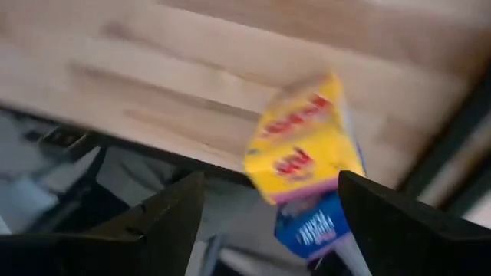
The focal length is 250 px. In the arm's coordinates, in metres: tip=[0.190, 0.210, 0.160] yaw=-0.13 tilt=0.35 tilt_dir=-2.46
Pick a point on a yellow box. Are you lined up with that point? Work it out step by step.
Yellow box: pixel (302, 138)
Where the gripper would land: (303, 62)
Gap right in the picture ≈ 0.009 m
Gap up in the picture ≈ -0.010 m
Picture right, in the arm's axes = (cos(yaw), sin(yaw)) = (cos(-0.13), sin(-0.13)) = (0.992, -0.130)
Picture up, in the arm's axes = (-sin(yaw), cos(yaw)) = (0.130, 0.992)
Move = gap right × picture right + gap up × picture up = 0.009 × (0.992, -0.130) + (-0.010) × (0.130, 0.992) = (0.008, -0.011) m
Target = tip + move = (0.190, 0.210) + (0.008, -0.011) = (0.198, 0.199) m
Distance to move = √(0.008² + (-0.011)²) = 0.014 m
Lined up (within 0.02 m)? 0.014 < 0.02, so yes
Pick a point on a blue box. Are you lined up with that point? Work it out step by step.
Blue box: pixel (318, 229)
Where the gripper would land: (303, 62)
Gap right in the picture ≈ 0.029 m
Gap up in the picture ≈ -0.079 m
Picture right, in the arm's axes = (cos(yaw), sin(yaw)) = (cos(-0.13), sin(-0.13)) = (0.992, -0.130)
Picture up, in the arm's axes = (-sin(yaw), cos(yaw)) = (0.130, 0.992)
Move = gap right × picture right + gap up × picture up = 0.029 × (0.992, -0.130) + (-0.079) × (0.130, 0.992) = (0.018, -0.082) m
Target = tip + move = (0.190, 0.210) + (0.018, -0.082) = (0.208, 0.128) m
Distance to move = √(0.018² + (-0.082)²) = 0.084 m
Lined up (within 0.02 m)? 0.084 ≥ 0.02, so no
